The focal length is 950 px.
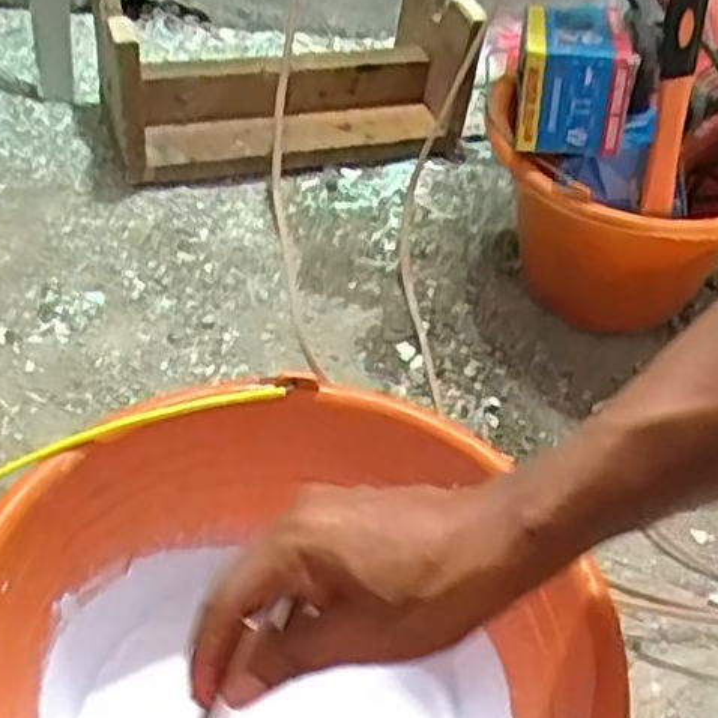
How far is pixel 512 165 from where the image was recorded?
750 mm

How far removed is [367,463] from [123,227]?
46.8 centimetres

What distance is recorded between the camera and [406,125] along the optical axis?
1.015 metres

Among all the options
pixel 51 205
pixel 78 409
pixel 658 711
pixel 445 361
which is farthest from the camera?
pixel 51 205

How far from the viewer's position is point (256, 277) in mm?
871

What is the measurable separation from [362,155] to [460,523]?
70.0 centimetres

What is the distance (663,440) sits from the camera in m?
0.358

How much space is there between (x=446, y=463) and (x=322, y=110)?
1.977ft

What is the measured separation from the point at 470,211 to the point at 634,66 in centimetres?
28.5

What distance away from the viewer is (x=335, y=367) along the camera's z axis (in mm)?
786

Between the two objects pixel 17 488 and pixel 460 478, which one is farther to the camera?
pixel 460 478

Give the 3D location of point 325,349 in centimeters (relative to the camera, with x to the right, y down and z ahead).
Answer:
(-2.8, -0.8, 80.0)

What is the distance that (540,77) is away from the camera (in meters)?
0.704

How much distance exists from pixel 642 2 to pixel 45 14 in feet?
1.944

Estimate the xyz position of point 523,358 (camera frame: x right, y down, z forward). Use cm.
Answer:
(14.0, -0.1, 81.3)

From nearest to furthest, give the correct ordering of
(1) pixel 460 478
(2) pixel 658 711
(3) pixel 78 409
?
(1) pixel 460 478
(2) pixel 658 711
(3) pixel 78 409

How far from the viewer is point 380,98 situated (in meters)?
1.015

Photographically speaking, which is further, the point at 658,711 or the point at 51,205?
the point at 51,205

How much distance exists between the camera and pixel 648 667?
63.5 cm

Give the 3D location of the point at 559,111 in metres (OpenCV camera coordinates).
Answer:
(0.148, -0.182, 0.710)

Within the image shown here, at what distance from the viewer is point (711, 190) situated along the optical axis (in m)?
0.805

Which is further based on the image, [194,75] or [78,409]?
[194,75]

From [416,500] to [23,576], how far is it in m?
0.189
